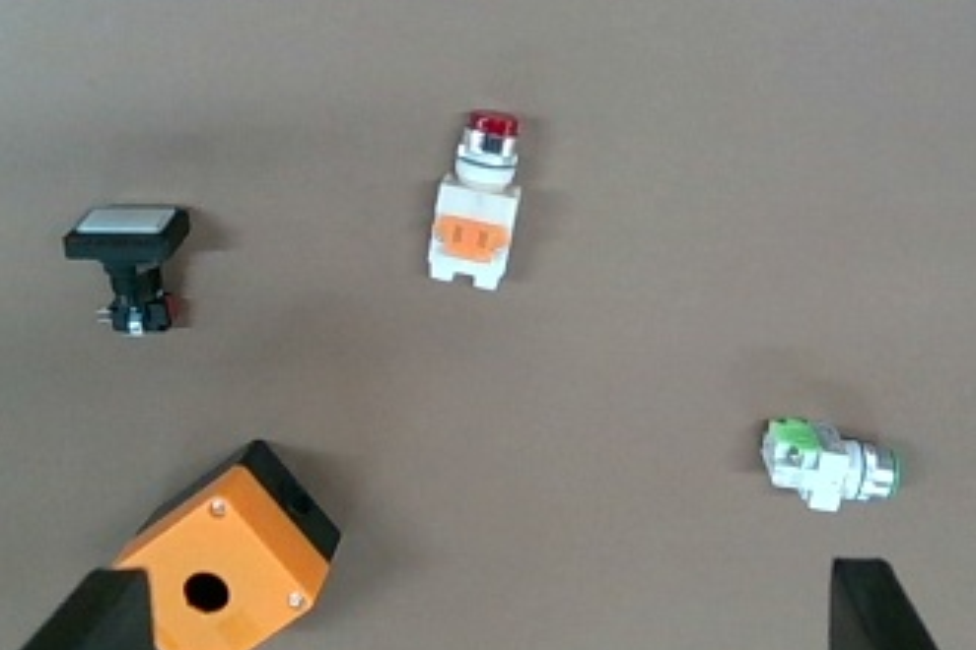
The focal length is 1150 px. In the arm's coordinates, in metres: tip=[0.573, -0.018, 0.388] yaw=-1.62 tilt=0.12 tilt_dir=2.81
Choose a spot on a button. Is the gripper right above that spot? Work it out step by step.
Button: at (474, 211)
Going straight down, the gripper lands at: (577, 119)
Offset right in the picture: about -0.047 m
Offset up in the picture: about -0.037 m
Picture right, in the arm's axes = (cos(yaw), sin(yaw)) = (cos(-1.62), sin(-1.62)) = (-0.049, -0.999)
Picture up, in the arm's axes = (-sin(yaw), cos(yaw)) = (0.999, -0.049)
Move = offset right * picture right + offset up * picture up = -0.047 * (-0.049, -0.999) + (-0.037) * (0.999, -0.049) = (-0.035, 0.049) m
Goal = tip + move = (0.573, -0.018) + (-0.035, 0.049) = (0.538, 0.031) m
Distance to move = sqrt((-0.035)^2 + 0.049^2) = 0.060 m
Lined up (within 0.02 m)? 0.060 >= 0.02, so no
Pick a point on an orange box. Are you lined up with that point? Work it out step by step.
Orange box: at (223, 562)
Going straight down, the gripper lands at: (577, 119)
Offset right in the picture: about -0.167 m
Offset up in the picture: about -0.198 m
Picture right, in the arm's axes = (cos(yaw), sin(yaw)) = (cos(-1.62), sin(-1.62)) = (-0.049, -0.999)
Picture up, in the arm's axes = (-sin(yaw), cos(yaw)) = (0.999, -0.049)
Move = offset right * picture right + offset up * picture up = -0.167 * (-0.049, -0.999) + (-0.198) * (0.999, -0.049) = (-0.190, 0.177) m
Goal = tip + move = (0.573, -0.018) + (-0.190, 0.177) = (0.383, 0.159) m
Distance to move = sqrt((-0.190)^2 + 0.177^2) = 0.260 m
Lined up (within 0.02 m)? 0.260 >= 0.02, so no
